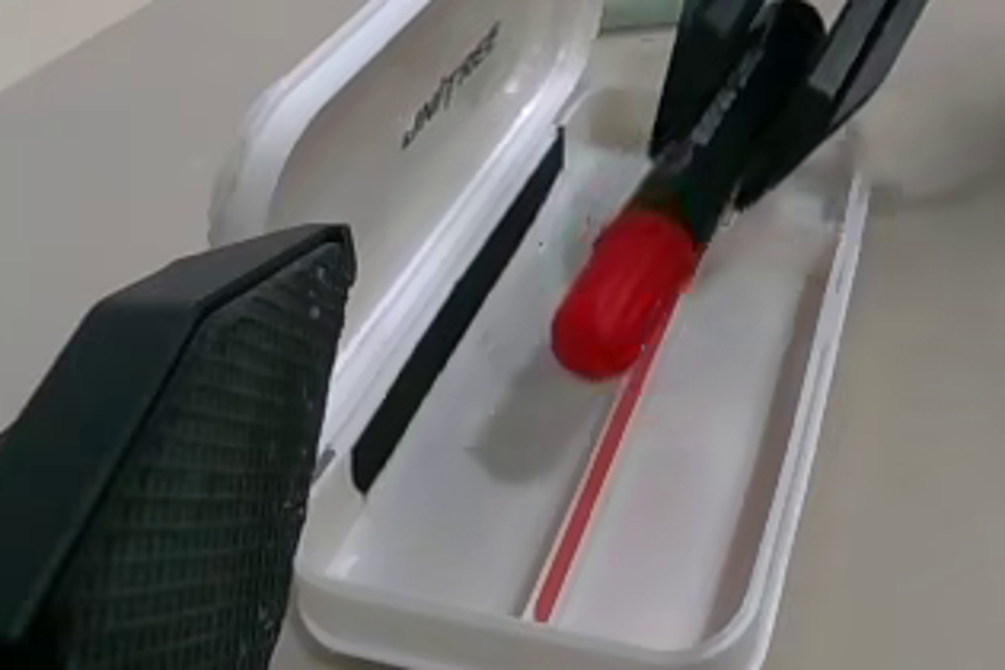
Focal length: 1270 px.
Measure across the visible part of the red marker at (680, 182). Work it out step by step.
True size ~ 1.8 cm
Endpoints: (653, 167), (726, 208)
Size in pixels = sqrt((726 - 653)**2 + (208 - 167)**2) = 84 px
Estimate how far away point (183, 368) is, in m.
0.07
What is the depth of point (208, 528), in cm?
7.4
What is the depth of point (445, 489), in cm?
24.3
